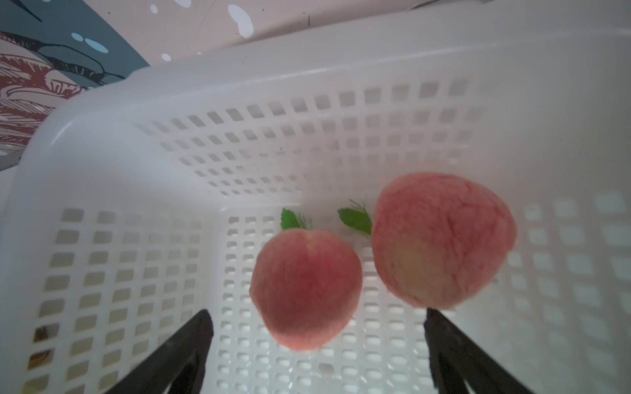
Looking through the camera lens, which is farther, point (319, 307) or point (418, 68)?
point (319, 307)

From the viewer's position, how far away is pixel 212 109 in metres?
0.097

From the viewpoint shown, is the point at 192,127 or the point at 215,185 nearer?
the point at 192,127

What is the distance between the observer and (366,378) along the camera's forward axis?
14.1cm

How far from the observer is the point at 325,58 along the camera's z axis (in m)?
0.079

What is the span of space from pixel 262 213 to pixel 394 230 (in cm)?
11.1

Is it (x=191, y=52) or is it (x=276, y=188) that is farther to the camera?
(x=191, y=52)

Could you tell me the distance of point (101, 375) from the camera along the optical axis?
0.393 feet

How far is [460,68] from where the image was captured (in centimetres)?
7.4

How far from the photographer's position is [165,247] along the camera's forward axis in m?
0.153

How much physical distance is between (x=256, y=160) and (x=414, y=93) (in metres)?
0.087

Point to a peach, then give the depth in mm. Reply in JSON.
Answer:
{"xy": [306, 290], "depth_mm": 100}

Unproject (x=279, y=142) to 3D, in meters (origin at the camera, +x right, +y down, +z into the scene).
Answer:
(-0.019, -0.026, 0.115)

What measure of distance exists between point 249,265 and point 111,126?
0.116 m

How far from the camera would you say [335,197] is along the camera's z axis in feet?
0.542

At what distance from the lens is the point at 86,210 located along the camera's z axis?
0.385 feet

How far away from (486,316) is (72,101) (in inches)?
9.60

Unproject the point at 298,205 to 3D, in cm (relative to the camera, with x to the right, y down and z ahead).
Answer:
(-1.4, 0.8, 17.4)
